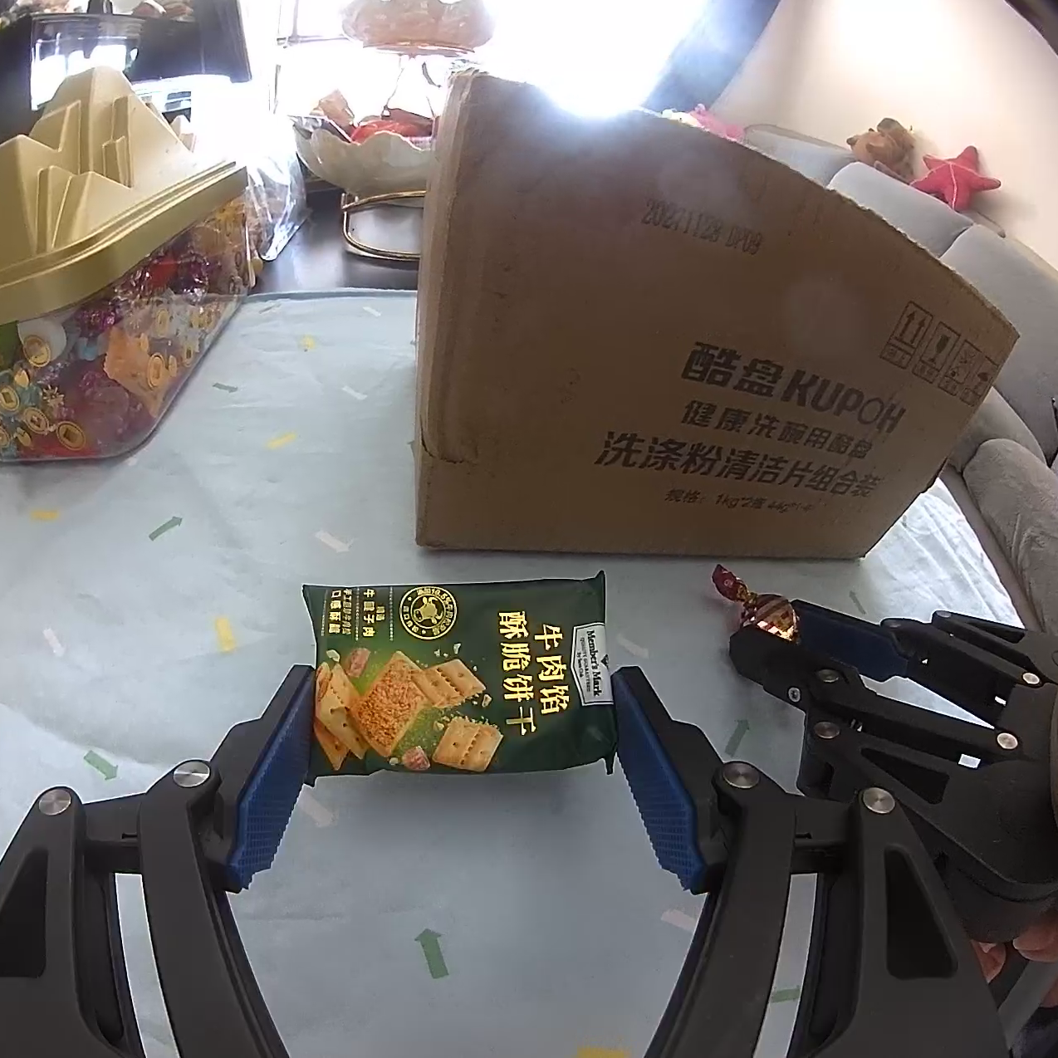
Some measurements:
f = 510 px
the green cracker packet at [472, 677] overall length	6.7 centimeters
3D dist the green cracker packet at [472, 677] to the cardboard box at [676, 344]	9.8 centimeters
